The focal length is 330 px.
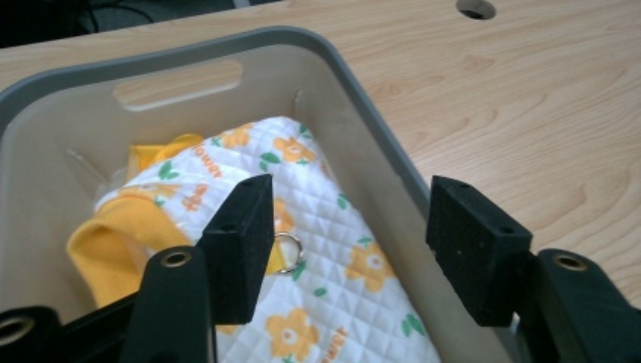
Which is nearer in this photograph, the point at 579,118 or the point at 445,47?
the point at 579,118

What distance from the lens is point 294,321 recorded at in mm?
180

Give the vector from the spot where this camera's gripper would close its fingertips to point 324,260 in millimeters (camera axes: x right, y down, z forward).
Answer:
(-8, 39, 80)

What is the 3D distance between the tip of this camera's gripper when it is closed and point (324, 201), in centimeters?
8.9

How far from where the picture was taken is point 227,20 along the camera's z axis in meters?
0.36

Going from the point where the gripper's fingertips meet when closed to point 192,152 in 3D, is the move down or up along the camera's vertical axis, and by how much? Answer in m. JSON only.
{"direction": "up", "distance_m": 0.027}

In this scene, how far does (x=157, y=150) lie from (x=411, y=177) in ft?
0.58

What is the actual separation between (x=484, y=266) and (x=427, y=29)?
36.6cm

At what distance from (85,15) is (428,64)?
5.317ft

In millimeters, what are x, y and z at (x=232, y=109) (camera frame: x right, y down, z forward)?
(-66, -54, 244)

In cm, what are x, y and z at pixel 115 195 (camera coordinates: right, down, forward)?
(-11.3, 0.8, 18.0)

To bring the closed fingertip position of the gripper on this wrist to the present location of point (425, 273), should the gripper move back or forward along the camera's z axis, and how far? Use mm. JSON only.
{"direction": "forward", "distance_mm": 59}

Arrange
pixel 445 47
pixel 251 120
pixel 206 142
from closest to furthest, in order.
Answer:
pixel 206 142
pixel 251 120
pixel 445 47

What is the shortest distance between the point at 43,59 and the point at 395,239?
1.181 feet

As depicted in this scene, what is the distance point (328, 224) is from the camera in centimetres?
19.9

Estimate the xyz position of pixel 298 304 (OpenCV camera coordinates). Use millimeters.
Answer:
(-13, 70, 186)

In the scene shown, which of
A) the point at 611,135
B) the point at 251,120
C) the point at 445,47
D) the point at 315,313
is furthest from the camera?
the point at 445,47

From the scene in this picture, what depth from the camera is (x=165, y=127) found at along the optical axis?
233 mm

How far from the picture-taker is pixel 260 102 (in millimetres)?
249

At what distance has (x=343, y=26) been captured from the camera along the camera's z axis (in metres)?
0.37

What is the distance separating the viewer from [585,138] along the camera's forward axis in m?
0.30

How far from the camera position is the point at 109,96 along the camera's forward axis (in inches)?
7.93

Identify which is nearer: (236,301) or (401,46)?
(236,301)

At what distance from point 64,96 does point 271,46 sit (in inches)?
4.99

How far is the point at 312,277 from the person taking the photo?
7.56 inches

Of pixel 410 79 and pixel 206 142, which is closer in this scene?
pixel 206 142

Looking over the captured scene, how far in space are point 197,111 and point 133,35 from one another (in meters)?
0.18
